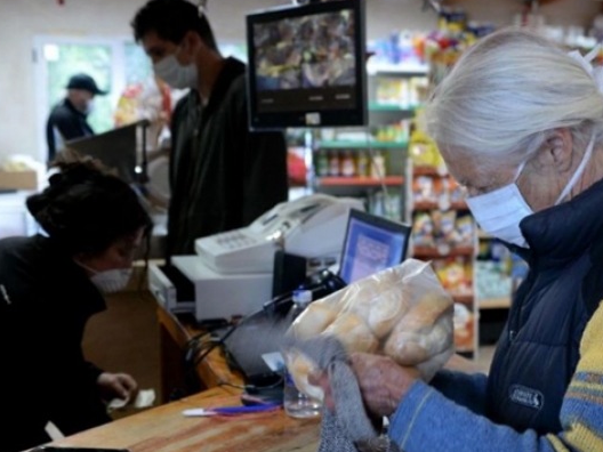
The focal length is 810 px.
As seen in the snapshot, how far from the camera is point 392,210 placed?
18.1 ft

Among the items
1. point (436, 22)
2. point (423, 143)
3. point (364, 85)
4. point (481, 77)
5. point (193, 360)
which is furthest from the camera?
point (436, 22)

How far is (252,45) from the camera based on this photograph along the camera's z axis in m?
2.79

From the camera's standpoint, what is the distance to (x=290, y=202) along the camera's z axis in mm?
2627

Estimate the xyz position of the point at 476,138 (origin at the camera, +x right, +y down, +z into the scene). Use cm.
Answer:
(25, -12, 114)

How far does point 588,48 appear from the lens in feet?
19.0

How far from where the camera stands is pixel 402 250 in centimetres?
190

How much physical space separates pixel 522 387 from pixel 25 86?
18.7ft

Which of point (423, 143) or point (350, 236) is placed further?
point (423, 143)

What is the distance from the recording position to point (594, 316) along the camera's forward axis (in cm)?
100

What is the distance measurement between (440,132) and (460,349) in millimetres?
4381

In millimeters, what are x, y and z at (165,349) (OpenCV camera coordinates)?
(-494, 449, 2934)

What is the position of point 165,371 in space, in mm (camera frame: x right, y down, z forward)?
(-497, 531, 2951)

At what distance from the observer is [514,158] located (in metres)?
1.15

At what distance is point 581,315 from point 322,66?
1.67 m

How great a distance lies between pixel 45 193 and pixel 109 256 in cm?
24

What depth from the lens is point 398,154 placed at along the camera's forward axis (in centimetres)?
580

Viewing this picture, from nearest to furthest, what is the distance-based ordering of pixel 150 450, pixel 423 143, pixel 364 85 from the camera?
pixel 150 450 → pixel 364 85 → pixel 423 143

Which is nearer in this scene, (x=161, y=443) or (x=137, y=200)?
(x=161, y=443)

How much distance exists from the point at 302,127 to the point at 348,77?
0.82 feet

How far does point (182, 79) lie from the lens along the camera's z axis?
316 centimetres

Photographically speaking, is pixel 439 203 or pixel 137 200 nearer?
pixel 137 200

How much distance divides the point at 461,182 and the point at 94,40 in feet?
17.8
